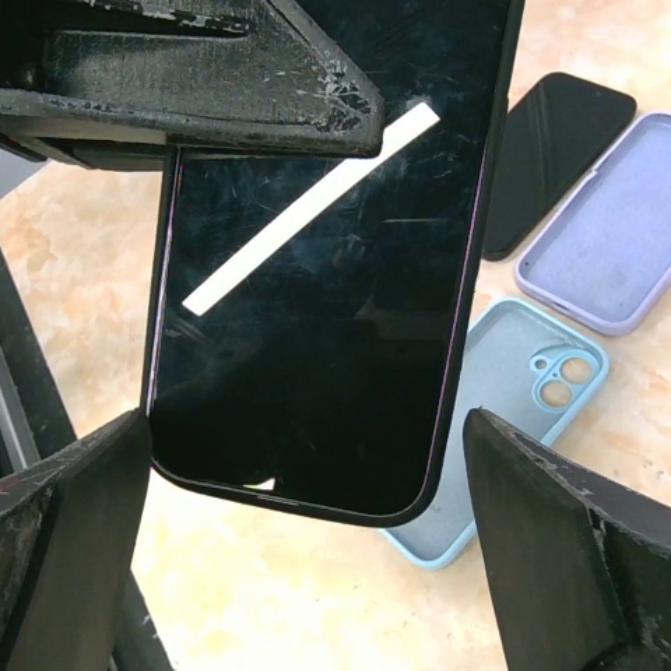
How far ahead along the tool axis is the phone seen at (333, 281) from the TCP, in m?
0.017
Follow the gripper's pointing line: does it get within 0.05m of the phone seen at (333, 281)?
yes
